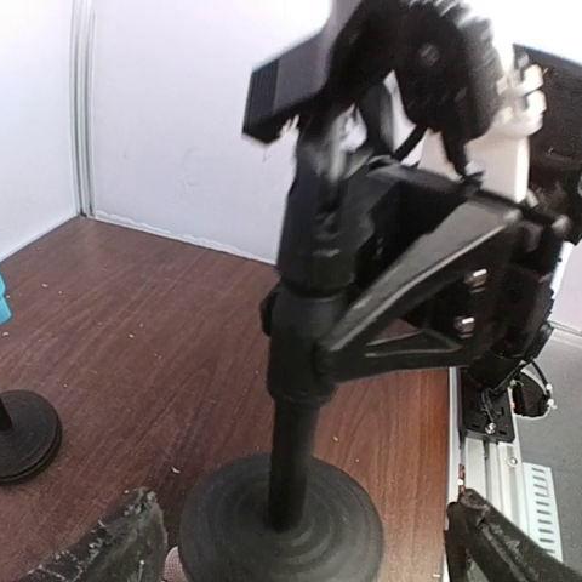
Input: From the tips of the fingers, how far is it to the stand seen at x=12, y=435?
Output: around 344mm
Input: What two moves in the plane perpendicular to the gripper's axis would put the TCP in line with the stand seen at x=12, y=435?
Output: left: 269mm; down: 147mm
